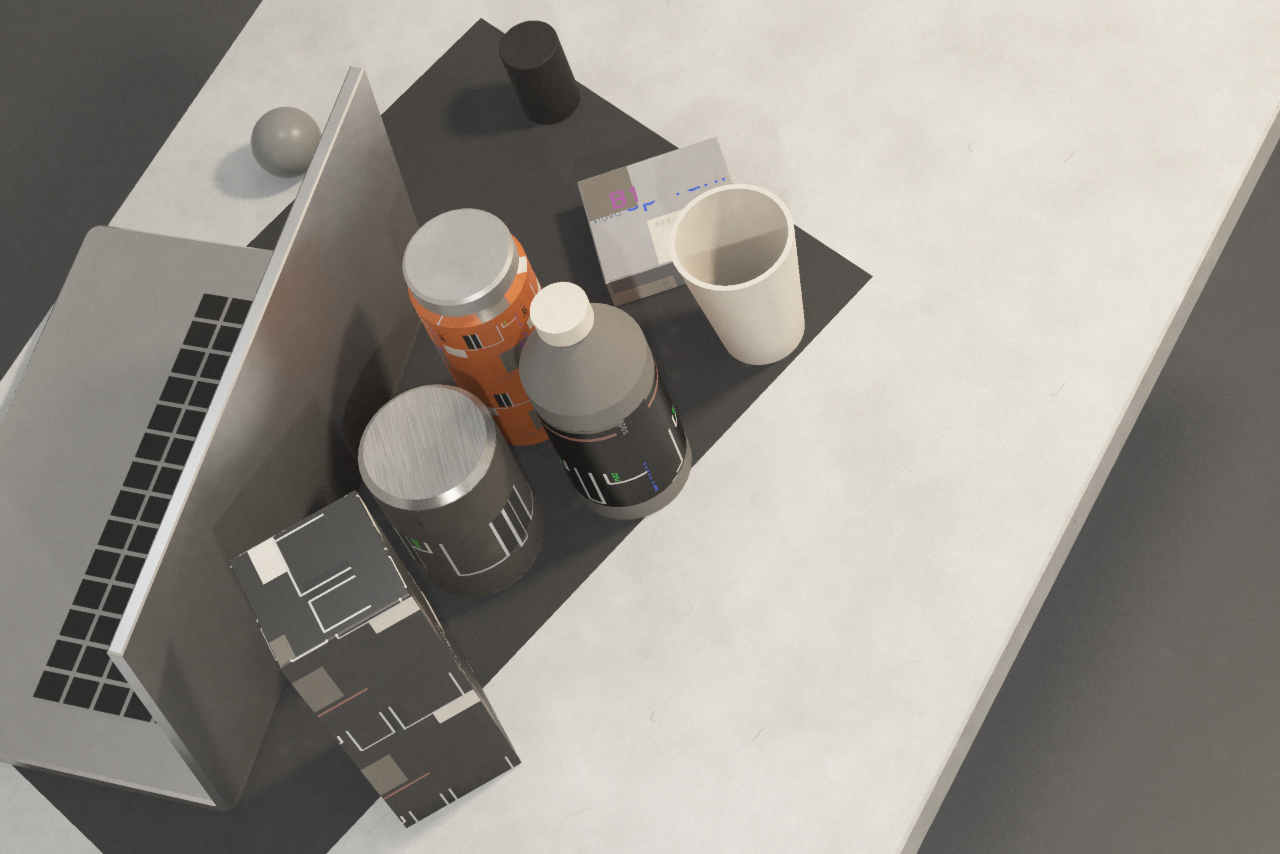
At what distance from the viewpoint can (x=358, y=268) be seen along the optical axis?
4.801 ft

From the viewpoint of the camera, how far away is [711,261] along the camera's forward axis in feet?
4.940

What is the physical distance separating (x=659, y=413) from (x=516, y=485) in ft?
0.277

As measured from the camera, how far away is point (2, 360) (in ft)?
8.010

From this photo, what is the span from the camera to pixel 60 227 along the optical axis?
2.502m

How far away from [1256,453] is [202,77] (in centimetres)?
103.9

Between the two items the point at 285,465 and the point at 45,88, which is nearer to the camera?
the point at 285,465

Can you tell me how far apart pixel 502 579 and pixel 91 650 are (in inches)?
9.22

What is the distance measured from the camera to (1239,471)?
6.969 feet

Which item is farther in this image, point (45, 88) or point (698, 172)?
point (45, 88)

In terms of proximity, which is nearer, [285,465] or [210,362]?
[285,465]

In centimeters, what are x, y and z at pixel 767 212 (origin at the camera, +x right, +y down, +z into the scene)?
(6.8, -11.5, 147.7)

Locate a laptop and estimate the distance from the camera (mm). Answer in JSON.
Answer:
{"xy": [235, 489], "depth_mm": 1360}

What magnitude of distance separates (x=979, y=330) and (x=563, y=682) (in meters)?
0.298

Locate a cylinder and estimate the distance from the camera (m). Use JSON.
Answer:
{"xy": [539, 72], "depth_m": 1.595}

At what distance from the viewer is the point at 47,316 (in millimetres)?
1650

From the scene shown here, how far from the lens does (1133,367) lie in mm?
1472

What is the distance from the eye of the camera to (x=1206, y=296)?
220.6 centimetres

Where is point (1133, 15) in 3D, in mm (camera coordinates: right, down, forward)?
(284, -237, 1585)
